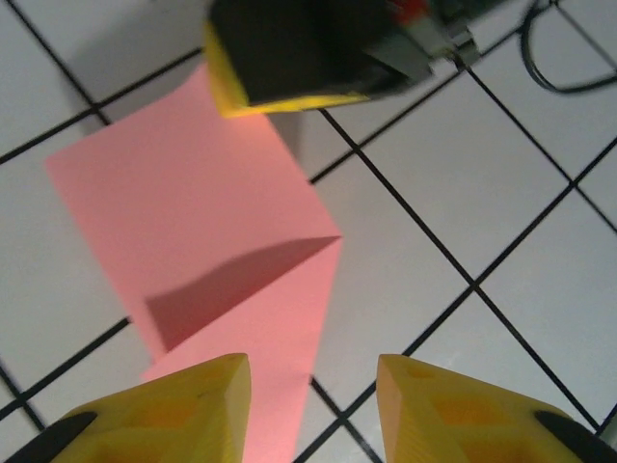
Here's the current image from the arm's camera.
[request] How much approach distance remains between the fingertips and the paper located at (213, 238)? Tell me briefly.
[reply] Approximately 0.082 metres.
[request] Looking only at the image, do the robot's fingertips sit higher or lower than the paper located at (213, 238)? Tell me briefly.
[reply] The robot's fingertips are lower in the image.
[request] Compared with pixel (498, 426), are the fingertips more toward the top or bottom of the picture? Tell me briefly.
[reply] The fingertips are nearer the top of the picture than pixel (498, 426).
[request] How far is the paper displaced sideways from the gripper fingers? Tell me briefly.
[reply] 0.043 metres left, approximately.
